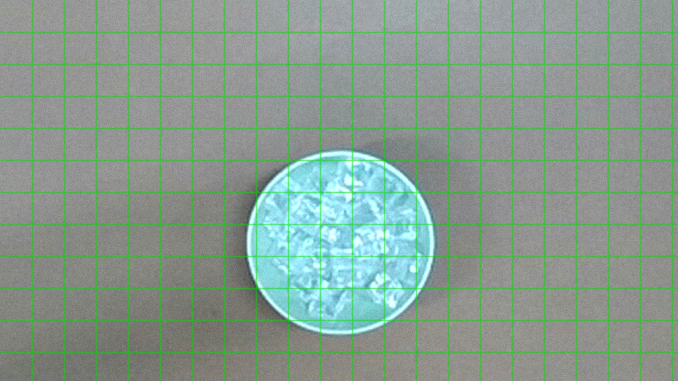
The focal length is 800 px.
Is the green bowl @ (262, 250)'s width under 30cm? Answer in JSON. {"value": true}
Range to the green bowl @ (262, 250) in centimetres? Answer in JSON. {"value_cm": 58.6}
